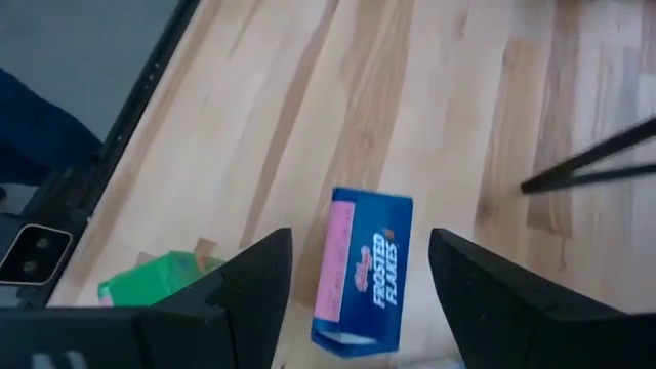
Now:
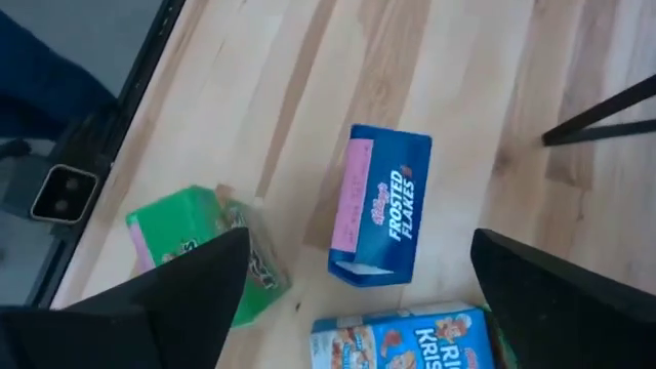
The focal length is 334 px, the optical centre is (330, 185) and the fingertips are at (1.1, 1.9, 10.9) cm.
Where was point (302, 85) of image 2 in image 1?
[286, 138]
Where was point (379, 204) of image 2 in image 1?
[362, 269]
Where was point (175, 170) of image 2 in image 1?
[155, 226]
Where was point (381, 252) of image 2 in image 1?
[366, 320]
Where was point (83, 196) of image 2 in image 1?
[55, 255]
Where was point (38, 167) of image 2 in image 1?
[9, 226]
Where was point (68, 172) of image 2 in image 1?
[39, 231]
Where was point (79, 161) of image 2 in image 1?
[53, 218]
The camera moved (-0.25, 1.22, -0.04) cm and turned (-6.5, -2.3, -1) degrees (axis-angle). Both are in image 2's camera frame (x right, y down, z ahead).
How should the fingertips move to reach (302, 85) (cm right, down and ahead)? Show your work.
Same point in image 1: (286, 138)
Lens distortion: small
Corrected for the turn = (286, 138) rotated by (6.5, 2.3, 1) degrees = (300, 98)
Parallax in y = 98 − 85 = 13 px
Pixels from centre = 98 − 185 = -87 px
Depth = (focal length × move down − pixels from centre × move ahead) ÷ parallax = (334 × 1.22 − (-87) × (-0.04)) ÷ 13 = (407.48 − 3.48) ÷ 13 = 404 ÷ 13 = 31.1 cm
Right of the camera = (x − centre x) × depth ÷ focal length = (302 − 330) × 31.1 ÷ 334 = -2.6 cm
Down from the camera = (y − centre y) × depth ÷ focal length = (85 − 185) × 31.1 ÷ 334 = -9.3 cm
From the fingertips = (right, down, depth) − fingertips = (-2.6, -9.3, 31.1) − (1.1, 1.9, 10.9) = (-3.7, -11.2, 20.2) cm
Between the fingers? no
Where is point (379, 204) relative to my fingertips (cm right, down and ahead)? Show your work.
Same point in image 1: (362, 269)
Lens distortion: small
Corrected for the turn = (362, 269) rotated by (6.5, 2.3, 1) degrees = (374, 231)
Parallax in y = 231 − 204 = 27 px
Pixels from centre = 231 − 185 = 46 px
Depth = (focal length × move down − pixels from centre × move ahead) ÷ parallax = (334 × 1.22 − 46 × (-0.04)) ÷ 27 = (407.48 − (-1.84)) ÷ 27 = 409.32 ÷ 27 = 15.2 cm
Right of the camera = (x − centre x) × depth ÷ focal length = (379 − 330) × 15.2 ÷ 334 = 2.2 cm
Down from the camera = (y − centre y) × depth ÷ focal length = (204 − 185) × 15.2 ÷ 334 = 0.9 cm
From the fingertips = (right, down, depth) − fingertips = (2.2, 0.9, 15.2) − (1.1, 1.9, 10.9) = (1.1, -1.0, 4.3) cm
Between the fingers? no
